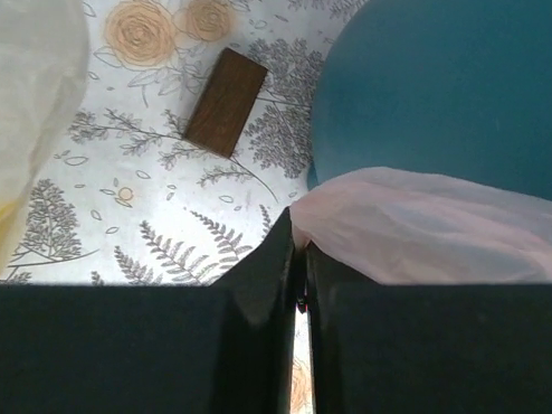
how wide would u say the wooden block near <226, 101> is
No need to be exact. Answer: I'd estimate 0.03 m.
